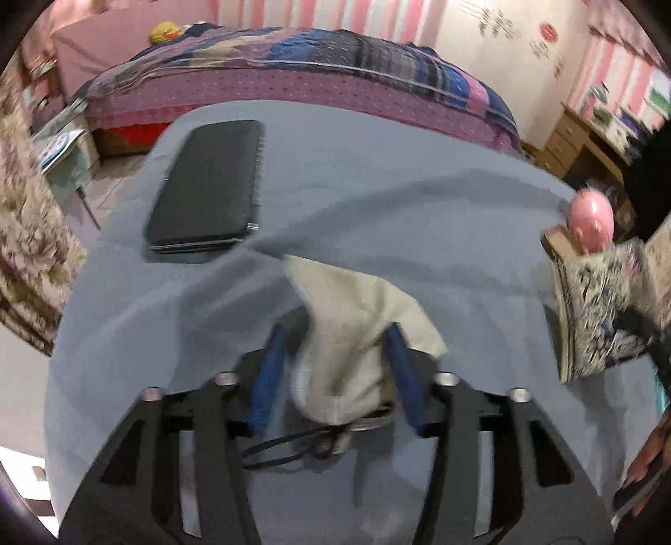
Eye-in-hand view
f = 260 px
So how far away from us is the point at (261, 392) in this picture? Answer in a sentence. Answer: The camera is separated from the point at (261, 392) by 7.1 cm.
Need to know if the point at (240, 209) is further from the camera than the point at (382, 399). Answer: yep
Which of these two is further from the camera: the point at (421, 291), the point at (324, 297)? Answer in a sentence. Answer: In this photo, of the point at (421, 291) and the point at (324, 297), the more distant one is the point at (421, 291).
Give me the range from the camera to the point at (403, 255). Answer in a sentence. Answer: The z-distance from the camera to the point at (403, 255) is 17.1 cm.
At what distance from the camera does the point at (525, 132) appear? Answer in a sentence. Answer: The z-distance from the camera to the point at (525, 132) is 184.7 cm.
distance the point at (525, 132) and the point at (421, 291)
Answer in a sentence. Answer: Taking depth into account, the point at (525, 132) and the point at (421, 291) are 289.8 cm apart.
Estimate the true distance between the point at (324, 297) and the point at (403, 255). Reply in plain English. Answer: Straight-line distance, the point at (324, 297) to the point at (403, 255): 7.6 cm.
